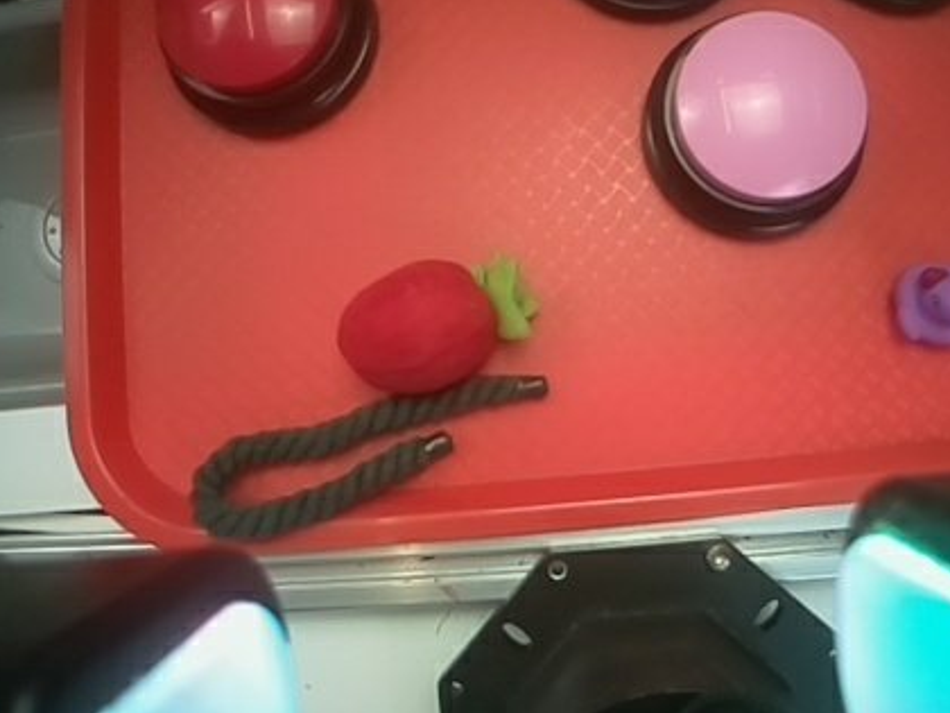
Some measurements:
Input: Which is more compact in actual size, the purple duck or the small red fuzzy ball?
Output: purple duck
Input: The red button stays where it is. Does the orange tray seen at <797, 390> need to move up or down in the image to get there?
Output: up
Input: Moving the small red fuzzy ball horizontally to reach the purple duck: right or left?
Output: right
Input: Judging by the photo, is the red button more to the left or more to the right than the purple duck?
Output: left
